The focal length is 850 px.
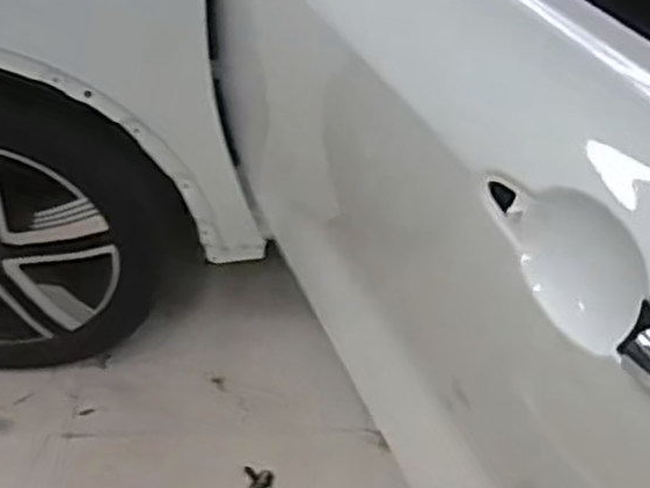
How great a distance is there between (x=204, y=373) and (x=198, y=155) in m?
0.530

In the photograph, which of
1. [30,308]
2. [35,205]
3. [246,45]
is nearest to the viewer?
[246,45]

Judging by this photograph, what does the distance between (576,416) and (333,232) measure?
48.5 centimetres

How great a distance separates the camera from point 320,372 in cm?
173.2

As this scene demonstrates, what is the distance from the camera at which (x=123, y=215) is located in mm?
1635

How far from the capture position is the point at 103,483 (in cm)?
165.7

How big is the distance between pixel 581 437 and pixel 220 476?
702 millimetres

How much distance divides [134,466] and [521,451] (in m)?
0.762

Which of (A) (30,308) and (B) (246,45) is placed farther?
(A) (30,308)

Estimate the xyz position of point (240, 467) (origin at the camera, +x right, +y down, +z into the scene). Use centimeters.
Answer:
(-16.8, 44.2, 169.4)

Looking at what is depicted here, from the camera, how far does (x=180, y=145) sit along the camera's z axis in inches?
58.10

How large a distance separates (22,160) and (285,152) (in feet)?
1.579

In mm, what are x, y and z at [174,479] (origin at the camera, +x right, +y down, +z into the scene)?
(-297, 462, 1677)

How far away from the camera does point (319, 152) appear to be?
4.569 feet

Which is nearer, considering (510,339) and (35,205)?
(510,339)

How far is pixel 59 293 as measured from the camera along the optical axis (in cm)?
171.3

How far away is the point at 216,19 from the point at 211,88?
4.87 inches

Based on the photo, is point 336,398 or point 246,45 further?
point 336,398

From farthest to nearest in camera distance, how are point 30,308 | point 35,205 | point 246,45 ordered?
point 30,308
point 35,205
point 246,45

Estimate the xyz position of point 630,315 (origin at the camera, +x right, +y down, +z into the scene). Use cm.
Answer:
(19.4, 4.5, 55.1)

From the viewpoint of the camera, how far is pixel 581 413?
1348mm

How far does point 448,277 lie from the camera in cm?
140.0

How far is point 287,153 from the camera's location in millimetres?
1449
